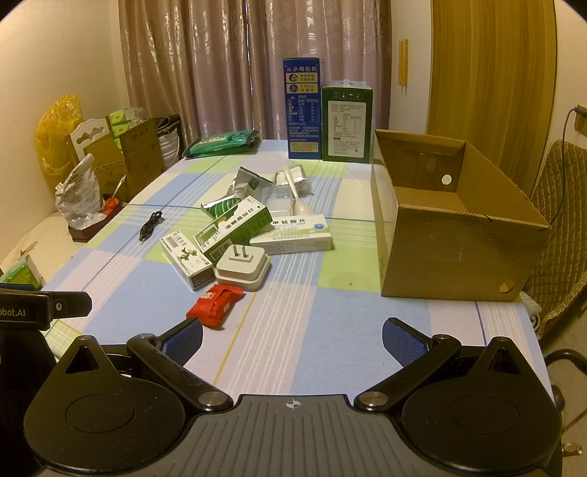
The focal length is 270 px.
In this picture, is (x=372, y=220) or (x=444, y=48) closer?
(x=372, y=220)

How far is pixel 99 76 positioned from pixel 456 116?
2197 mm

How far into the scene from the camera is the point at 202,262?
14.17 inches

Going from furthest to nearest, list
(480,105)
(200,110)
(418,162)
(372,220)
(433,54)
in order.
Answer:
(200,110) → (480,105) → (433,54) → (418,162) → (372,220)

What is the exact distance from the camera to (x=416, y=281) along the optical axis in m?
0.31

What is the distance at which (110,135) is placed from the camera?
4.060 feet

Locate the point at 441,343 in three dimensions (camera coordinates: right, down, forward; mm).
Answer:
(50, 30, 79)

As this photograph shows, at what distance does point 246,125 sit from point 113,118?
0.84 metres

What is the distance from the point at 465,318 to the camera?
289mm

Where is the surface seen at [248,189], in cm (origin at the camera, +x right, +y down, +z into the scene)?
(-8.1, -11.9, 49.4)

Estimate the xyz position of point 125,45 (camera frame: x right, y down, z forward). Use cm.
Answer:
(-121.5, -151.9, 127.7)

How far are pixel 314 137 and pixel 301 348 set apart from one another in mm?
560

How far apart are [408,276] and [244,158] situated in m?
0.60

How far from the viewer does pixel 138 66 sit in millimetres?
1433

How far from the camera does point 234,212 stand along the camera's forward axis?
1.356ft

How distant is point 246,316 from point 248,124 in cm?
155.5

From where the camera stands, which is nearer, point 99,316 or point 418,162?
point 99,316

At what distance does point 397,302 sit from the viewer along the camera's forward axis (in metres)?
0.32

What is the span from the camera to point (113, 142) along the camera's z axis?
1034 millimetres

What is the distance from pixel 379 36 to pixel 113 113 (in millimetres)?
1577

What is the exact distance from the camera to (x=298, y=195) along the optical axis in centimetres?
55.1

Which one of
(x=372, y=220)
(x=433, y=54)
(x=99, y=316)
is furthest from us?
(x=433, y=54)

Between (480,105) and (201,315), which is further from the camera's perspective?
(480,105)
